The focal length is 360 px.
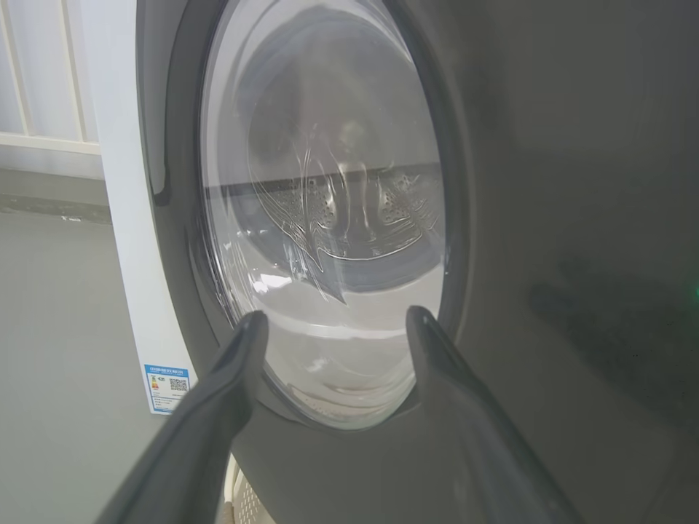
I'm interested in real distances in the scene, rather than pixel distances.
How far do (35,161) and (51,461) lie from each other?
1.043m

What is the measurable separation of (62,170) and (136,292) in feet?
3.300

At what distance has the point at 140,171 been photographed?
38.3cm

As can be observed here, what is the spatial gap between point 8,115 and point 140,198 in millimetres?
1029

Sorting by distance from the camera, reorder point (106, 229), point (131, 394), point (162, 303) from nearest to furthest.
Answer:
point (162, 303)
point (131, 394)
point (106, 229)

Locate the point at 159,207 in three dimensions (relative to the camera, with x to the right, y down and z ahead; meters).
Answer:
(-0.201, -0.057, 0.374)

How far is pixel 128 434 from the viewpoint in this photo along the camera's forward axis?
567 millimetres

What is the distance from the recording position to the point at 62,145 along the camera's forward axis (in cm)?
104.5

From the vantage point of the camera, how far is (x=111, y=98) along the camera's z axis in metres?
0.348

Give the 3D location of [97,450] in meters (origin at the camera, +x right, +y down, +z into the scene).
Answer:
(-0.385, 0.288, 0.536)

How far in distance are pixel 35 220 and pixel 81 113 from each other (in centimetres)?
35.0

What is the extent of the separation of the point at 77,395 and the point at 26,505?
0.182m

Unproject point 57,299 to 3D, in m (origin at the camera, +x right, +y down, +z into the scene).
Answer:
(-0.654, 0.085, 0.785)

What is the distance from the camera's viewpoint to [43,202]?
1.043 metres

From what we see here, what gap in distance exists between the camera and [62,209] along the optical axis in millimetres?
1060

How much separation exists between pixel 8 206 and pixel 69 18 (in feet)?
1.943

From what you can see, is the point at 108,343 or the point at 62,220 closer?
the point at 108,343

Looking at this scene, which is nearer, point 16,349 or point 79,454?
point 79,454

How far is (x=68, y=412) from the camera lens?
0.578m

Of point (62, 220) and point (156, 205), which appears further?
point (62, 220)

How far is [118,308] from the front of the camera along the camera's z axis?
0.790m

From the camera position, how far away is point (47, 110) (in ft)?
3.248

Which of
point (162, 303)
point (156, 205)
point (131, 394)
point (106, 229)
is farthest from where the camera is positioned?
point (106, 229)
